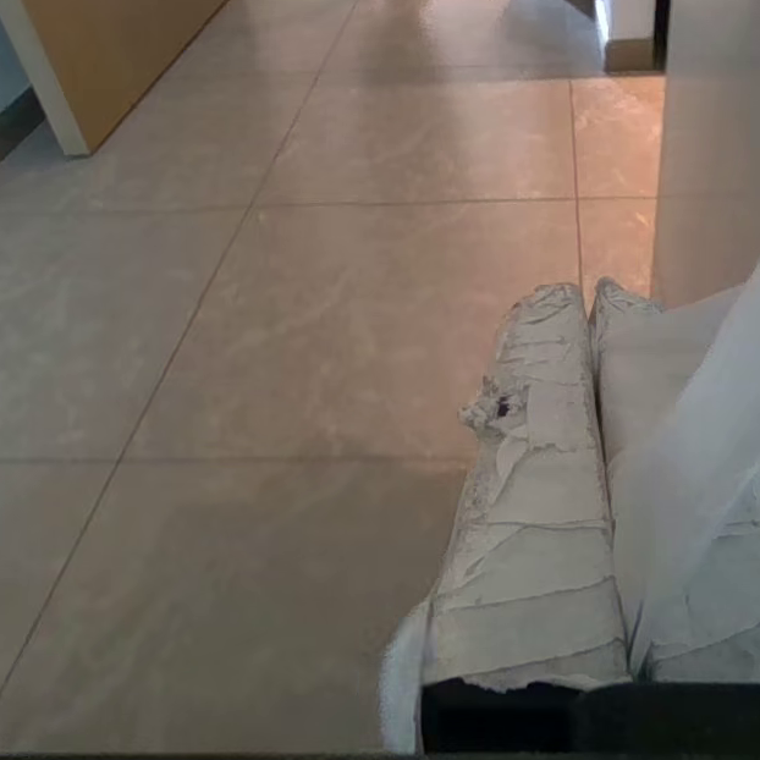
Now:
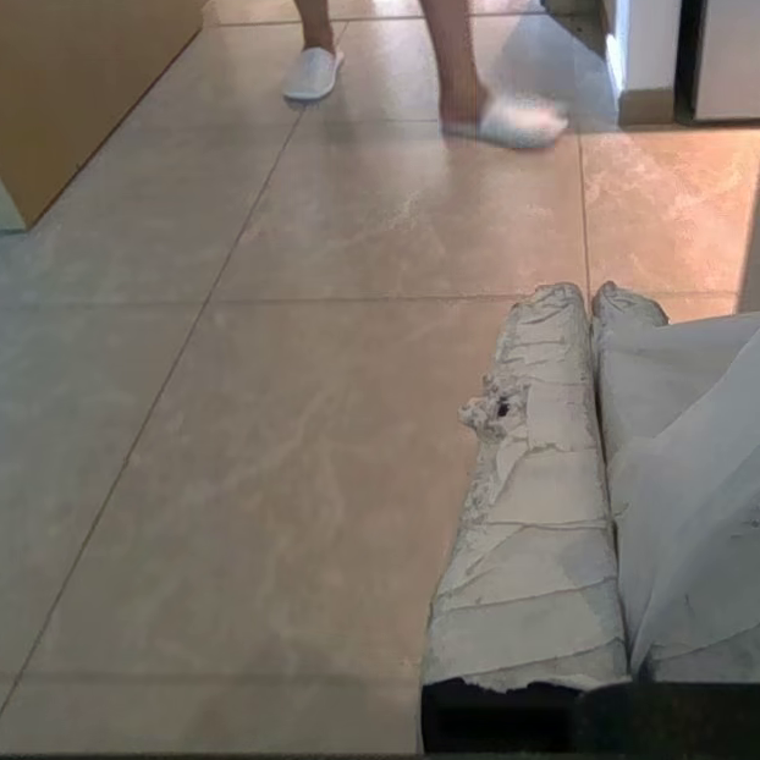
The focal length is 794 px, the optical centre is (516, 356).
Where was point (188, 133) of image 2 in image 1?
[225, 80]
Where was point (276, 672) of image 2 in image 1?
[325, 454]
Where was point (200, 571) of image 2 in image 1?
[259, 390]
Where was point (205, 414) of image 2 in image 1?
[256, 285]
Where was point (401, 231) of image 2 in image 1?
[415, 153]
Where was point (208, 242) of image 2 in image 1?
[248, 162]
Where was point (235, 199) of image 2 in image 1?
[270, 130]
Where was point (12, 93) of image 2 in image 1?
[79, 35]
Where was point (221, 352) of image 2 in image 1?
[266, 242]
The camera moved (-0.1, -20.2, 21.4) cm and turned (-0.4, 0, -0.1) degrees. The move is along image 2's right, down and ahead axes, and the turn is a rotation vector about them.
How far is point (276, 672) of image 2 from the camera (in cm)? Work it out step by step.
Same point in image 1: (325, 454)
Lens distortion: small
Corrected for the turn = (325, 454) rotated by (0.4, 0, 0.1) degrees = (325, 448)
Shift in y = 448 - 672 = -224 px
Pixels from centre = 448 - 356 = 92 px
Depth = (focal length · move down - pixels from centre · move ahead) / shift = (794 · (-20.2) - 92 · 21.4) / (-224) = (-16038.8 - 1968.8) / (-224) = -18007.6 / (-224) = 80.4 cm
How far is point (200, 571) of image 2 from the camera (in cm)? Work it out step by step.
Same point in image 1: (259, 390)
Lens distortion: small
Corrected for the turn = (259, 390) rotated by (0.4, 0, 0.1) degrees = (259, 384)
Shift in y = 384 - 571 = -187 px
Pixels from centre = 384 - 356 = 28 px
Depth = (focal length · move down - pixels from centre · move ahead) / shift = (794 · (-20.2) - 28 · 21.4) / (-187) = (-16038.8 - 599.2) / (-187) = -16638 / (-187) = 89.0 cm
